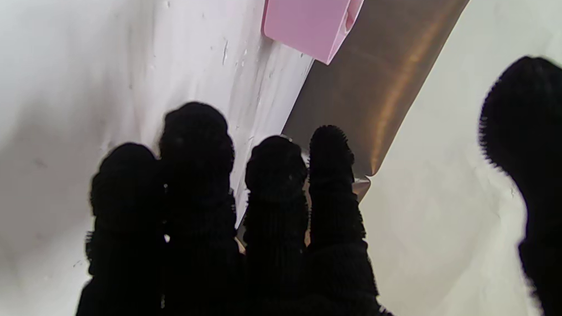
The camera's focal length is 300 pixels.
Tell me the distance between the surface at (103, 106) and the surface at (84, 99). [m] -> 0.011 metres
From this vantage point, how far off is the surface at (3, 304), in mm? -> 122 millimetres
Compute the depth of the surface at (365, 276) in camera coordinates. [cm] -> 11.1 centimetres
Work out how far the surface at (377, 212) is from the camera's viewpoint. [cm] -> 52.9 centimetres
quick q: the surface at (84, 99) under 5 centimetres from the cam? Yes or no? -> No
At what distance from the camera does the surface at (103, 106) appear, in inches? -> 4.9 inches
